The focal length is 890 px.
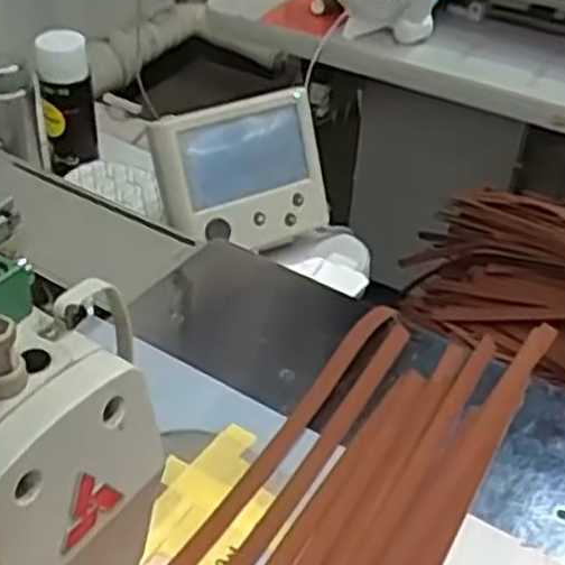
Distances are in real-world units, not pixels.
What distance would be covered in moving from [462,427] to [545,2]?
118.4 cm

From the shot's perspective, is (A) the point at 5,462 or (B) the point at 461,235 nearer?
(A) the point at 5,462

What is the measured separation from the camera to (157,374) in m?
0.77

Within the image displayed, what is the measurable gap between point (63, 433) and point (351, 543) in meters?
0.33

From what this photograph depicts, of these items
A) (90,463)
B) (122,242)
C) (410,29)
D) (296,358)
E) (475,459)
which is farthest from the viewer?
(410,29)

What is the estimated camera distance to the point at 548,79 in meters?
1.52

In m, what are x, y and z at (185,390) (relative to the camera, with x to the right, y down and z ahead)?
(-0.084, 0.094, 0.766)

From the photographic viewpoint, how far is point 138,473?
40.9 centimetres

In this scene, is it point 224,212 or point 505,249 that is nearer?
point 224,212

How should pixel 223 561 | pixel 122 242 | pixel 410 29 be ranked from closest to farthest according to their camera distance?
pixel 223 561
pixel 122 242
pixel 410 29

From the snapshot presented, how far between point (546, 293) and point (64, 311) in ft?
3.21

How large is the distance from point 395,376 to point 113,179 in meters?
0.53

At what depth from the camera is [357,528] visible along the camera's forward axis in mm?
639

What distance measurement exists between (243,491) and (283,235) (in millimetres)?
457

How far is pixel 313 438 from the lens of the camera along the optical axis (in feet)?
2.26

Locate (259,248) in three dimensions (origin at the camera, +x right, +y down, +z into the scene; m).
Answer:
(-0.027, -0.040, 1.047)

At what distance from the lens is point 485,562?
24.09 inches

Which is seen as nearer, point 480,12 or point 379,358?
point 379,358

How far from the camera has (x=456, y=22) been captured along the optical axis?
68.53 inches

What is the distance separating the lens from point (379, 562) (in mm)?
628

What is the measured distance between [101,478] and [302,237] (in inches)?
27.64

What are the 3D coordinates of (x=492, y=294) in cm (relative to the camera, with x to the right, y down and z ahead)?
(30.4, 1.7, 128.7)

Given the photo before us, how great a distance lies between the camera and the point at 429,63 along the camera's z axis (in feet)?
5.29
